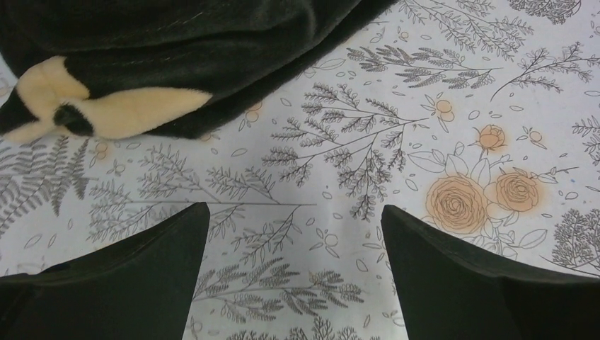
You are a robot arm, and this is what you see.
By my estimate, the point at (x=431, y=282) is 9.6 centimetres from the camera.
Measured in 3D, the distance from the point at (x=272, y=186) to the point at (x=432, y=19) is 18.5 centimetres.
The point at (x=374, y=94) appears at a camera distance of 22.4 centimetres.
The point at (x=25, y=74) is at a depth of 20.3 centimetres.
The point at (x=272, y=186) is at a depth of 20.7 centimetres.
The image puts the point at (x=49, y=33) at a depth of 18.7 centimetres.
